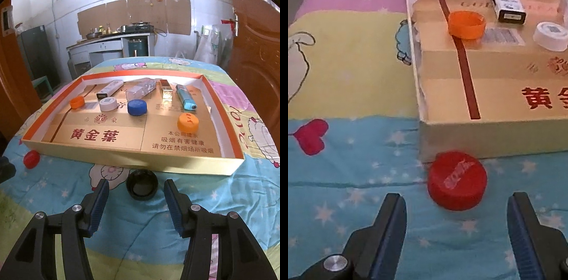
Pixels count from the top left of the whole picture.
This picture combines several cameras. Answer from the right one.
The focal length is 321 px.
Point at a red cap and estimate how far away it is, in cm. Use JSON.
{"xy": [456, 180], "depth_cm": 15.5}
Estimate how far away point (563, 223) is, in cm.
15.8
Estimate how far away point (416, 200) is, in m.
0.16
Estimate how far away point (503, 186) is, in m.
0.17
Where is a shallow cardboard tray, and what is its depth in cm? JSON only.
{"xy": [514, 139], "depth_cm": 17.0}
